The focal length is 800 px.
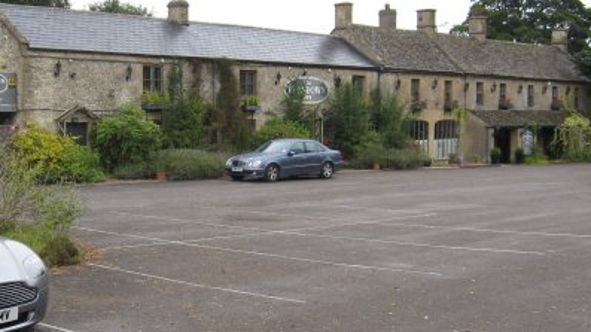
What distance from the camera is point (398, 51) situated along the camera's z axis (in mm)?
47978

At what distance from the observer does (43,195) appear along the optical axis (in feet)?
37.4

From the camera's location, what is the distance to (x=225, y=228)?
15.3m

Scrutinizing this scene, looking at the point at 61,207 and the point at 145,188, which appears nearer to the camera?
the point at 61,207

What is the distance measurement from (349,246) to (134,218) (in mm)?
5718

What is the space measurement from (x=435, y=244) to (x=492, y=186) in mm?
15047

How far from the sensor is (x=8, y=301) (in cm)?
661

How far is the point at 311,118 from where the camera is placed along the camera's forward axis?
132 ft

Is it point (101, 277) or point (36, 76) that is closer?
point (101, 277)

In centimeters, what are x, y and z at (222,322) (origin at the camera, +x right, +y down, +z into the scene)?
(-72, 155, 784)

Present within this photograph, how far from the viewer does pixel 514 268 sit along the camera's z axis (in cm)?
1122

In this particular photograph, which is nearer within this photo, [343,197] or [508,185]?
[343,197]

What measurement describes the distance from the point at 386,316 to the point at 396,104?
36349 millimetres

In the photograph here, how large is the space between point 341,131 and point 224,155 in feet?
31.4

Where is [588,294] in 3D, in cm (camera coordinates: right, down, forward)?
(338, 149, 957)

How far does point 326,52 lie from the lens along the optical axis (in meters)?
44.0

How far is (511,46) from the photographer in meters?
56.9

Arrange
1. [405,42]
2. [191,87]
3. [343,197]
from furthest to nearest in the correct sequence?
1. [405,42]
2. [191,87]
3. [343,197]

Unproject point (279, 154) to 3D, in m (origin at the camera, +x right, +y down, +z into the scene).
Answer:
(-0.63, -0.44, 29.92)

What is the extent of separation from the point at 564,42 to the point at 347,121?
94.2 ft

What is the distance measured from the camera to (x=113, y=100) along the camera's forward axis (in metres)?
33.6

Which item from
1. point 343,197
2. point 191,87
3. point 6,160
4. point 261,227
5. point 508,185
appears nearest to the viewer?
point 6,160

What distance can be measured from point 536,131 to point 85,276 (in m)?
47.1
